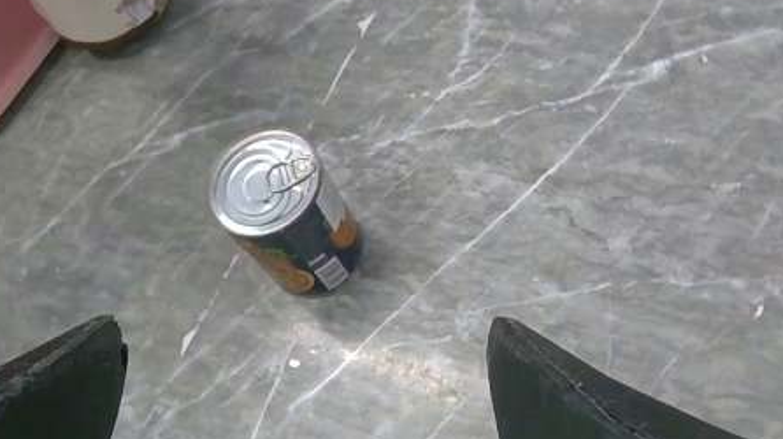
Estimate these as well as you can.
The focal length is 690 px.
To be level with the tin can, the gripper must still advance 20.3 cm.
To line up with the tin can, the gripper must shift left.
